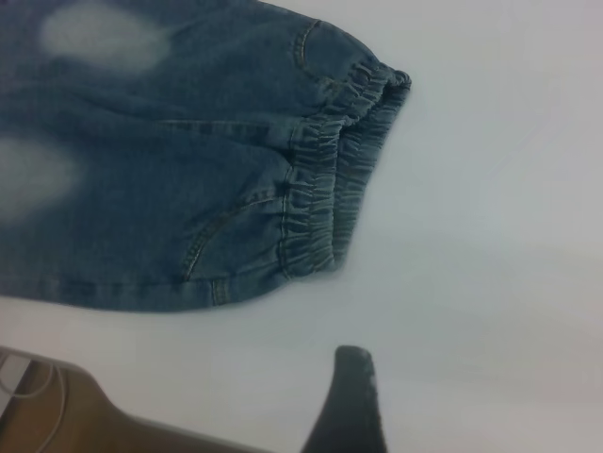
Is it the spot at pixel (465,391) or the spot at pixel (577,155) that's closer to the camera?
The spot at pixel (465,391).
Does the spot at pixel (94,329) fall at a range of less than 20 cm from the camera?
Nope.
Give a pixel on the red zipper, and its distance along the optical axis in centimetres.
No red zipper in this image.
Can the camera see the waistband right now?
Yep.
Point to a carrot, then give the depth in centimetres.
Carrot not found.
